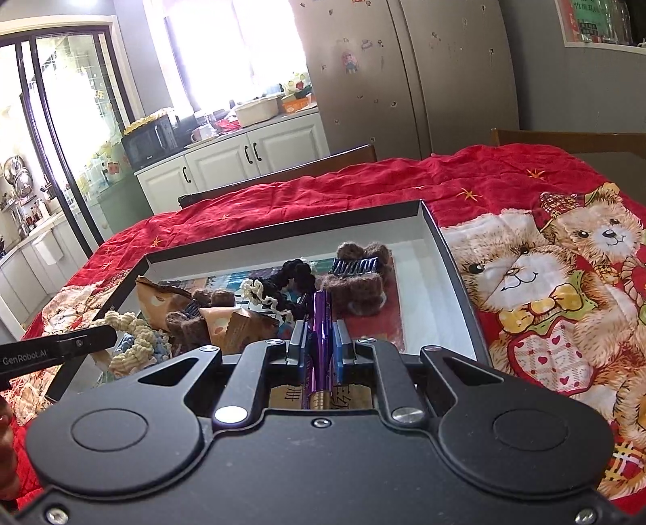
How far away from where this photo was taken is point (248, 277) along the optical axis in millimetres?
282

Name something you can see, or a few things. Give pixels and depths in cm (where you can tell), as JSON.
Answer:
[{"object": "purple pen", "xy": [321, 331]}, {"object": "black scrunchie", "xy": [297, 276], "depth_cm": 23.0}]

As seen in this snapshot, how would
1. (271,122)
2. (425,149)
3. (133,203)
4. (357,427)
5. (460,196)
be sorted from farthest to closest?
(133,203)
(271,122)
(425,149)
(460,196)
(357,427)

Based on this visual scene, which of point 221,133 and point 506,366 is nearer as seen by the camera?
point 506,366

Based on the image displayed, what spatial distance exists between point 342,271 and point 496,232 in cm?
15.3

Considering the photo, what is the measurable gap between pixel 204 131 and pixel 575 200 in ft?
6.179

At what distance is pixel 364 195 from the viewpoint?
40.0cm

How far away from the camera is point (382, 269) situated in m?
0.212

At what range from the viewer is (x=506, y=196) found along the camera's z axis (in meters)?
0.289

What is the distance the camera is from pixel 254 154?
1642 mm

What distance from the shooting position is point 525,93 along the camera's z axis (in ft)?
3.256

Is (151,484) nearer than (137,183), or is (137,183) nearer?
(151,484)

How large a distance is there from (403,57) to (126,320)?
1.270 m

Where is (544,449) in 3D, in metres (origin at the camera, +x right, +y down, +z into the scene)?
(0.042, 0.037, 0.036)

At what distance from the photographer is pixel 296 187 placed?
0.474 metres

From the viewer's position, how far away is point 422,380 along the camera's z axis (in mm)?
80

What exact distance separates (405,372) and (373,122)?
125.9 cm

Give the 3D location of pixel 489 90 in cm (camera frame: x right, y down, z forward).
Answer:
(73.0, -71.2, 101.5)
